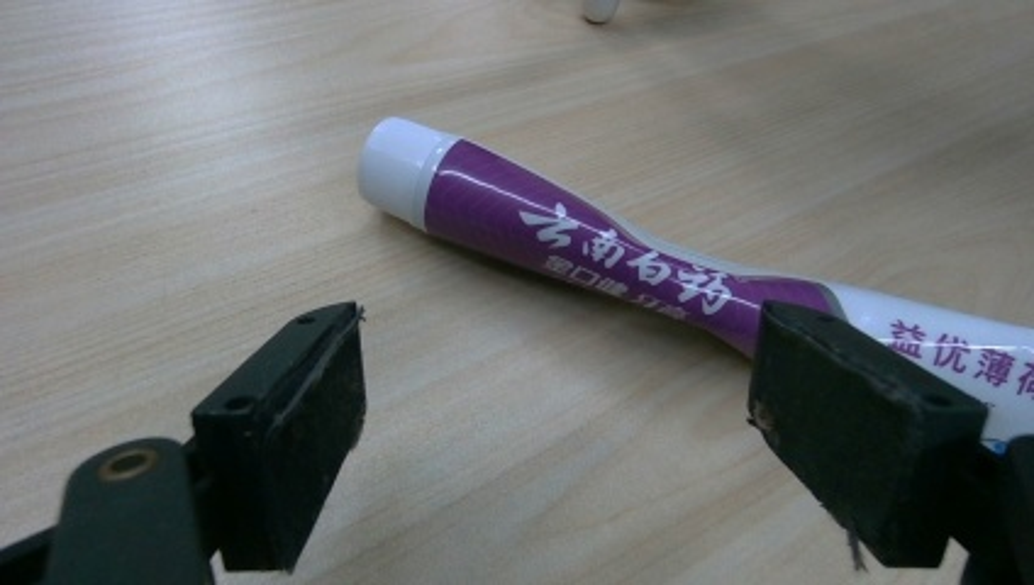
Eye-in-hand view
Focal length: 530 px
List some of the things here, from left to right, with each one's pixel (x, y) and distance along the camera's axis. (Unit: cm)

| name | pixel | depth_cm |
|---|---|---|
| white cylindrical object | [401, 157] | 13.8 |
| purple white toothpaste tube | [452, 188] | 13.5 |

